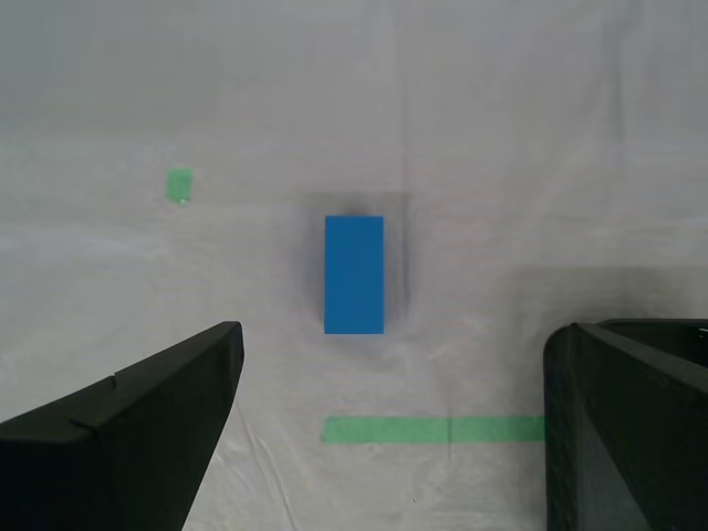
Input: Find the depth of pixel [64, 121]. A rough figure will do.
Output: 13 in
Input: Find the depth of pixel [364, 496]. A rough figure will do.
Output: 12 in
Input: Find the depth of pixel [639, 302]. A rough figure will do.
Output: 13 in
Input: Find the depth of pixel [304, 185]. A rough figure will do.
Output: 13 in
Input: Find the depth of pixel [252, 172]. A rough figure will do.
Output: 13 in
